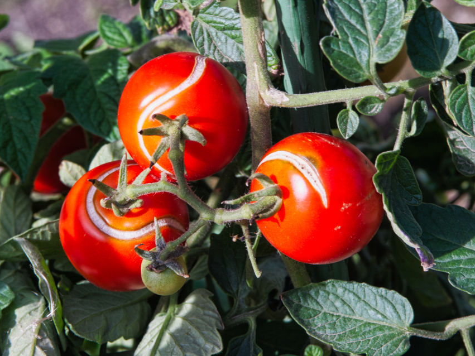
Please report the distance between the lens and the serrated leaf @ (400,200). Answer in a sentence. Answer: The serrated leaf @ (400,200) sits about 13 inches away.
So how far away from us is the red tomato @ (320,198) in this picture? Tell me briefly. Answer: Roughly 13 inches.
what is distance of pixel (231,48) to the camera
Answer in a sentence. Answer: Its depth is about 14 inches.
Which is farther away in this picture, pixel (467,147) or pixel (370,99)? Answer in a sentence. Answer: That would be pixel (467,147).
